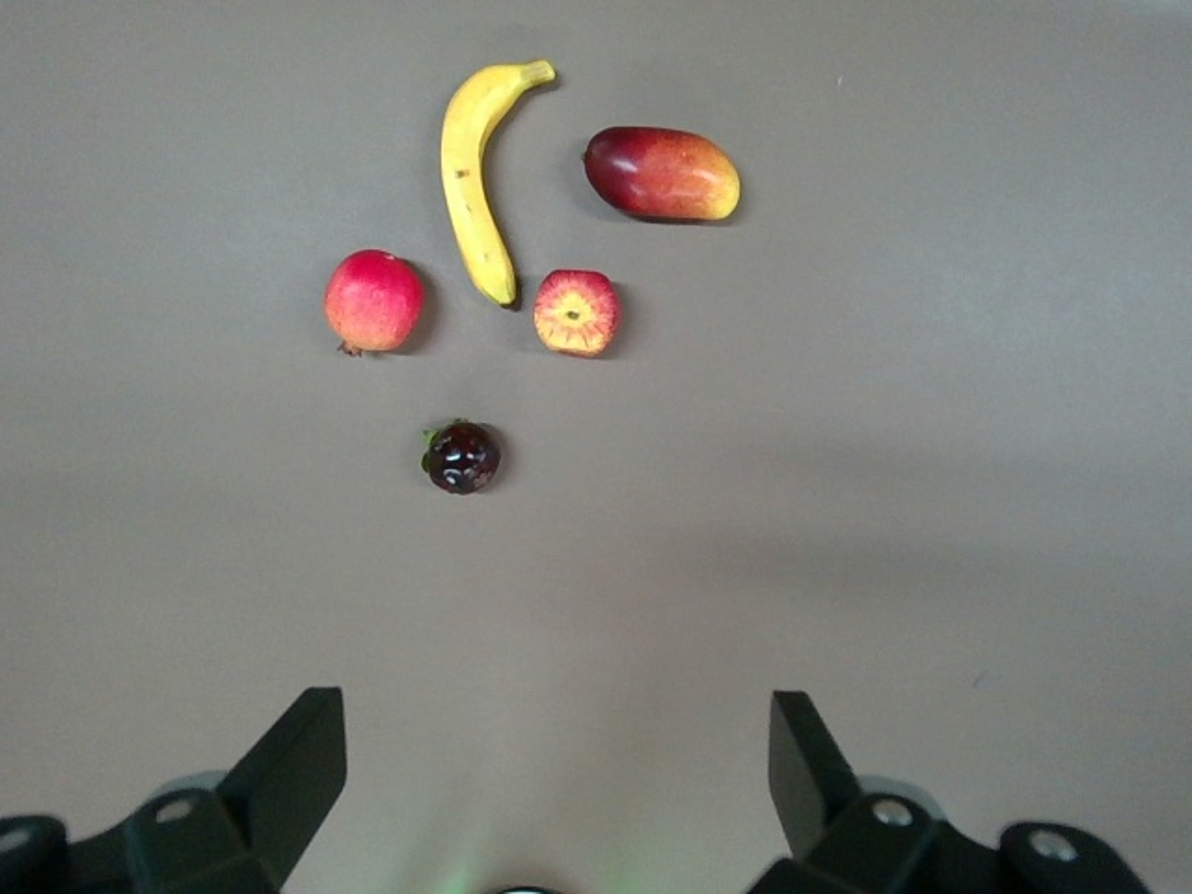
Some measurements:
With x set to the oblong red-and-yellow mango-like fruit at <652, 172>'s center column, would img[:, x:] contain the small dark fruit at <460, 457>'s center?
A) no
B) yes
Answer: A)
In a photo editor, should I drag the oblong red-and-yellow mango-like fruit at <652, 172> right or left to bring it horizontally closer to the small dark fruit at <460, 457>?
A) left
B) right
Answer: A)
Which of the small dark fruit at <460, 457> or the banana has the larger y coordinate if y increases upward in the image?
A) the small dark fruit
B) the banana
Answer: B)
